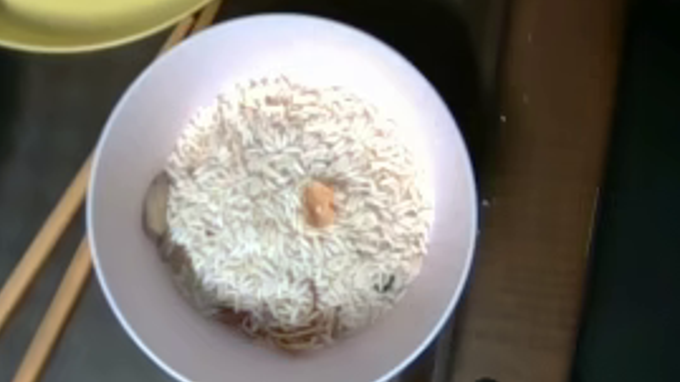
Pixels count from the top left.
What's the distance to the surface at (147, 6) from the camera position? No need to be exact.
It's about 30 centimeters away.
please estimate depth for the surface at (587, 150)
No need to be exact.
The surface at (587, 150) sits about 29 centimeters away.
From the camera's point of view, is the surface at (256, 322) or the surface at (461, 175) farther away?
The surface at (256, 322) lies farther out.
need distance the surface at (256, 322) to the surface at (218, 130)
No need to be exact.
7 centimeters
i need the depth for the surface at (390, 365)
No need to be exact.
25 centimeters or so.
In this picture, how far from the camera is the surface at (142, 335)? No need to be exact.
I'd estimate 26 centimeters.
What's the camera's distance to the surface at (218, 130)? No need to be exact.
About 28 centimeters from the camera.
